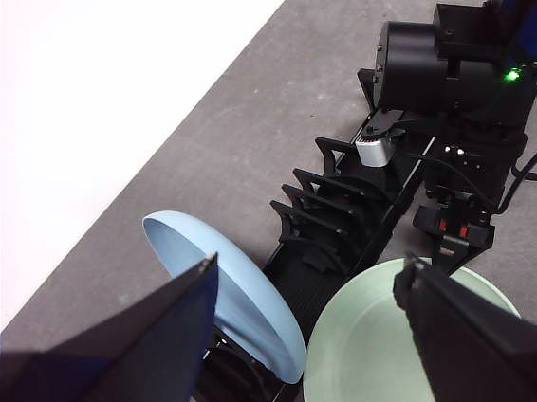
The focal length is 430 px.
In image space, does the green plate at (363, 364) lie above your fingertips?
no
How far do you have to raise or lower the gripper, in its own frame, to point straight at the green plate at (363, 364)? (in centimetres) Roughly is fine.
down: 24 centimeters
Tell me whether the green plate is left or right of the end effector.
right
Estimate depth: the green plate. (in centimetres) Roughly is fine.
41 centimeters
